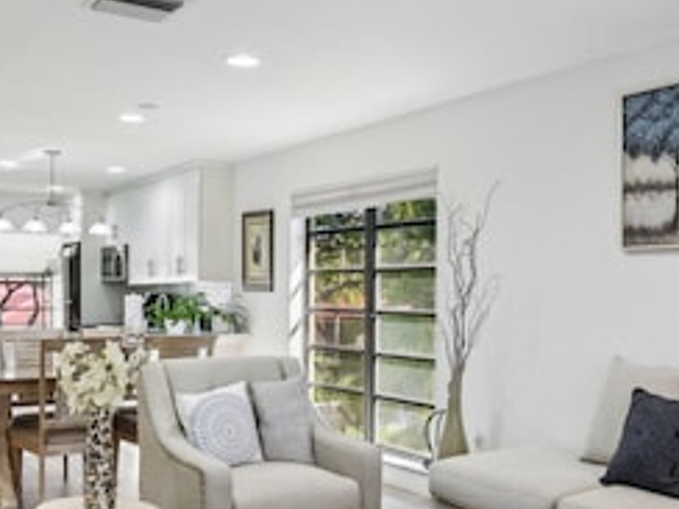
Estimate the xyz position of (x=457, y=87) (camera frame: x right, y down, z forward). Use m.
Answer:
(0.67, -0.92, 4.89)

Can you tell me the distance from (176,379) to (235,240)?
3.46 meters

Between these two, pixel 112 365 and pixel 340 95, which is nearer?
pixel 112 365

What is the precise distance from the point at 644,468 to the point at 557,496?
0.36 m

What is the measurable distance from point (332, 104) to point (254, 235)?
86.2 inches

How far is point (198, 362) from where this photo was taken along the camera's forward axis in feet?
14.2

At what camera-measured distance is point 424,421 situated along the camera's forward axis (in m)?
5.67

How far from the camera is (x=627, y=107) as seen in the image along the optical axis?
412 cm

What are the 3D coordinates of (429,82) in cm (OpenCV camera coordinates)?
(50, -93, 478)

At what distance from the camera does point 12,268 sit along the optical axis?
1042cm

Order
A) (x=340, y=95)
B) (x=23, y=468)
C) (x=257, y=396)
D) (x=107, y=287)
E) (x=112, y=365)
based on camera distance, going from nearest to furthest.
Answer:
(x=112, y=365) → (x=257, y=396) → (x=340, y=95) → (x=23, y=468) → (x=107, y=287)

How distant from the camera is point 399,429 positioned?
19.5 ft

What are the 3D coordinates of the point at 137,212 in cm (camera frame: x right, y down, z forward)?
(-201, -41, 894)

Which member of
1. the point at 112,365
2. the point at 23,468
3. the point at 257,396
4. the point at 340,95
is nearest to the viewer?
the point at 112,365

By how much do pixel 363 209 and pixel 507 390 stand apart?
1939 millimetres

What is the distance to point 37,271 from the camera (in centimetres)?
1062

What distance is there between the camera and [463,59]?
4.33 meters

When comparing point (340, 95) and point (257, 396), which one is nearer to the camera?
point (257, 396)

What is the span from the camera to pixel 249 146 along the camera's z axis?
6845 millimetres

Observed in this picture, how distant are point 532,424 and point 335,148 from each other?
2.61 m

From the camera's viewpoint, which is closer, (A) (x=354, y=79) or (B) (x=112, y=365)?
(B) (x=112, y=365)

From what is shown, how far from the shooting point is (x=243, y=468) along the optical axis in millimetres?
3974

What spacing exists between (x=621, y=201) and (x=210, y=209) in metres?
4.19
